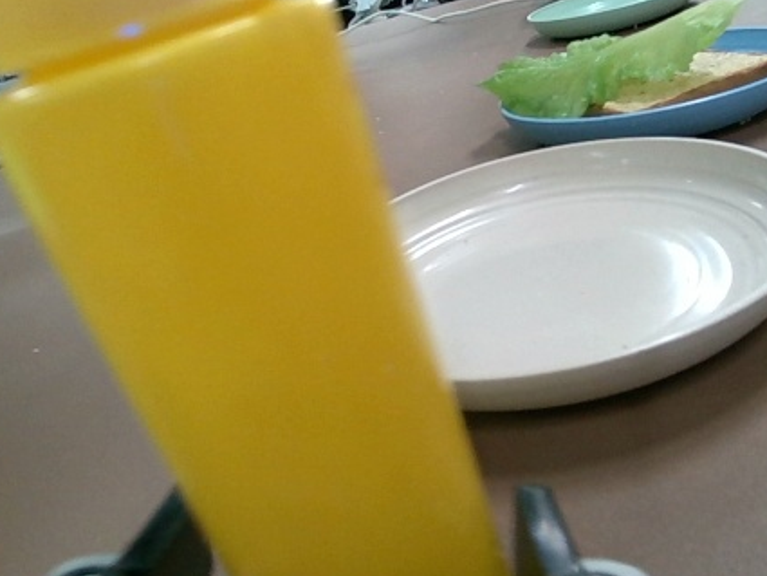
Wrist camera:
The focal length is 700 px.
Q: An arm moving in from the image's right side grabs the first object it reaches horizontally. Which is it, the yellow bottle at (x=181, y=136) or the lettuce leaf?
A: the lettuce leaf
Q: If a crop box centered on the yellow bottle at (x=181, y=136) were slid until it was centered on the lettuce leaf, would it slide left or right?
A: right
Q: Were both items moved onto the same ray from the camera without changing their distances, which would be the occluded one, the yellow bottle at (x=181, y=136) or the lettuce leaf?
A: the lettuce leaf
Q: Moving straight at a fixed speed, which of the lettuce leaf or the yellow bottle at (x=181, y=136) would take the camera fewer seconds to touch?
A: the yellow bottle
